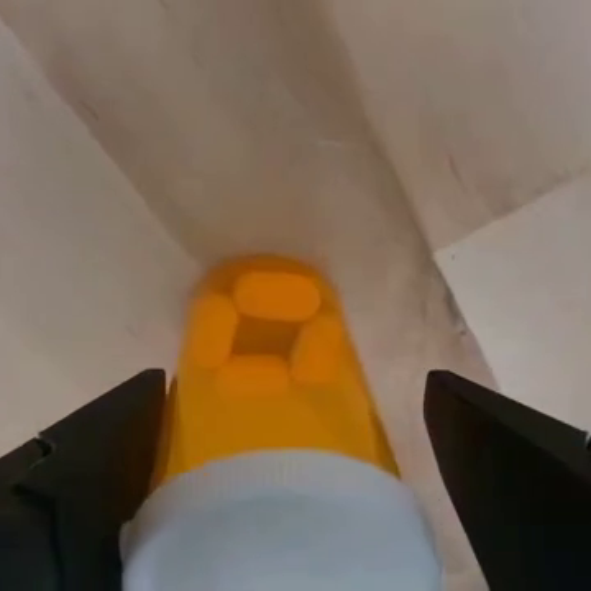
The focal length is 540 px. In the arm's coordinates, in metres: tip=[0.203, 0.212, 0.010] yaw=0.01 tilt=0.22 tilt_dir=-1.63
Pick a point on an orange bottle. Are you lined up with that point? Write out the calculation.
Orange bottle: pixel (265, 386)
Going straight down, the gripper lands at: (296, 314)
Offset right in the picture ≈ -0.008 m
Offset up in the picture ≈ 0.012 m (as if seen from straight overhead; perspective puts the point's pixel below the landing spot)
Picture right, in the arm's axes = (cos(yaw), sin(yaw)) = (cos(0.01), sin(0.01)) = (1.000, 0.010)
Picture up, in the arm's axes = (-sin(yaw), cos(yaw)) = (-0.010, 1.000)
Move = offset right × picture right + offset up × picture up = -0.008 × (1.000, 0.010) + 0.012 × (-0.010, 1.000) = (-0.008, 0.012) m
Goal = tip + move = (0.203, 0.212) + (-0.008, 0.012) = (0.195, 0.224) m
Distance to move = √((-0.008)² + 0.012²) = 0.014 m
Lined up (within 0.02 m)? 0.014 < 0.02, so yes
